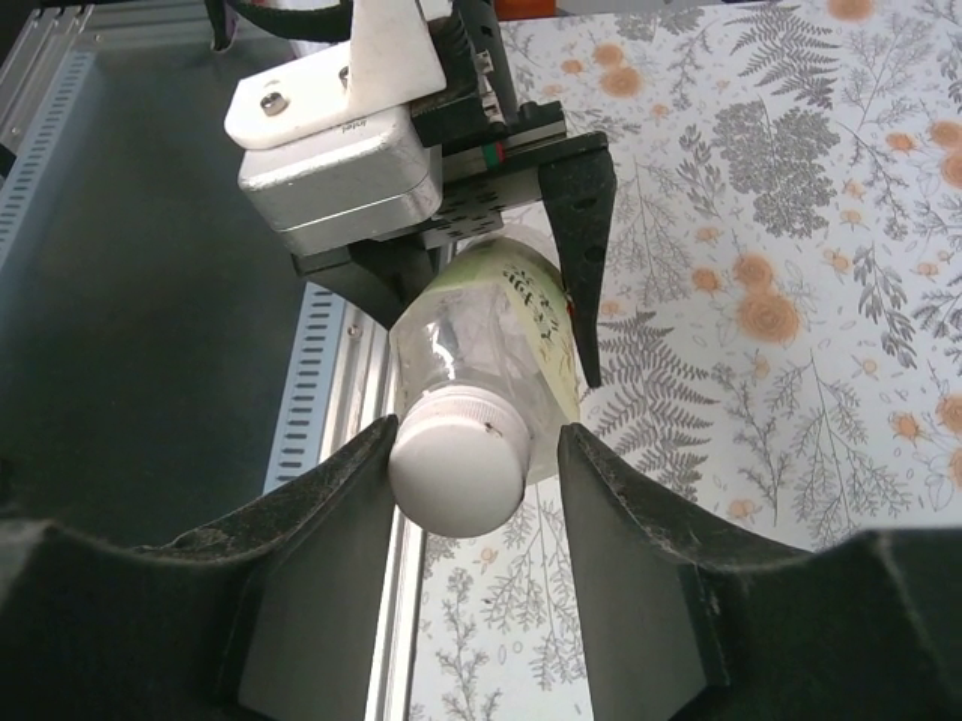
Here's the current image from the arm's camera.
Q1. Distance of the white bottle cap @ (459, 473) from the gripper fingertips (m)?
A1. 0.029 m.

